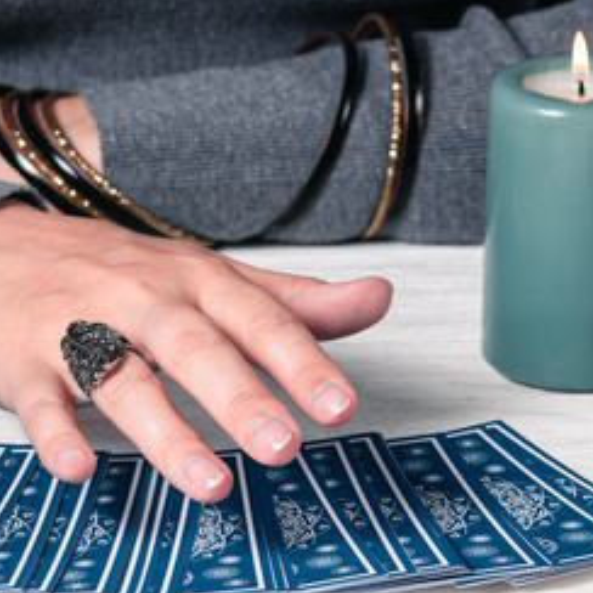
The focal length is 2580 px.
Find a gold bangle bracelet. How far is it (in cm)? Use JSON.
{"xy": [394, 122], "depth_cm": 92.6}
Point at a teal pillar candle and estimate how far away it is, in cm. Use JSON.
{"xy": [579, 224], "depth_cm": 78.4}
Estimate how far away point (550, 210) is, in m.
0.786
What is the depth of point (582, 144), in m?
0.772
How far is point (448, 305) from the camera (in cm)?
87.6
